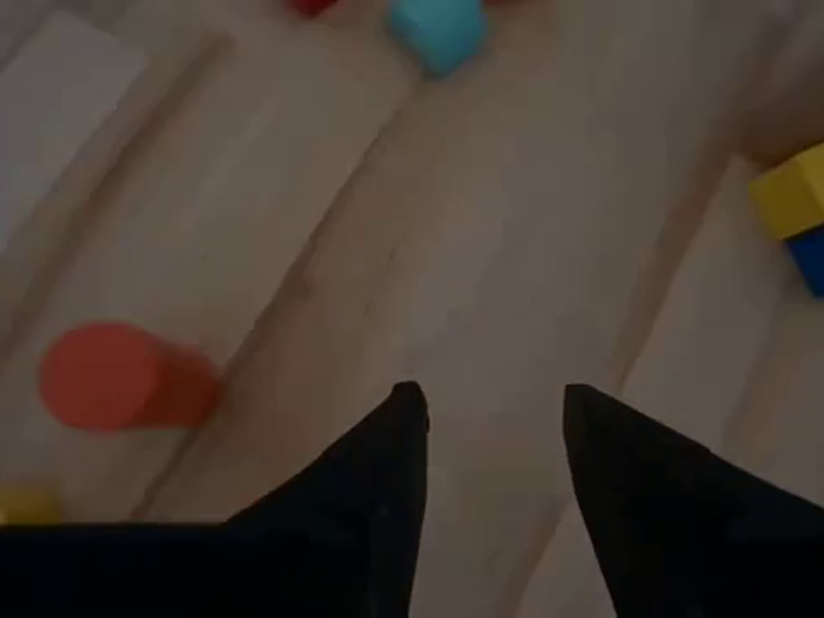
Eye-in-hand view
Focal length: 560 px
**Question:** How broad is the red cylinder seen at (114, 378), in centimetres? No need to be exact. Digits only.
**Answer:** 3

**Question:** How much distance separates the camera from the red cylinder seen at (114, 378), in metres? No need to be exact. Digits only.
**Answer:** 0.14

